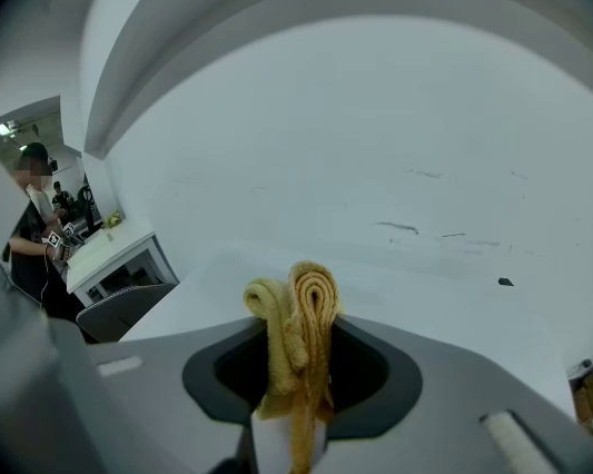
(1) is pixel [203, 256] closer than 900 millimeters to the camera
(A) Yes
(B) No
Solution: A
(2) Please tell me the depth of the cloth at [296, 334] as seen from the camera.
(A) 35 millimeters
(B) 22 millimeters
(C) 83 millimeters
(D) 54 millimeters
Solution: C
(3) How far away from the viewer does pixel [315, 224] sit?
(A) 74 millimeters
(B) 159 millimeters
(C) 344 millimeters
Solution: C
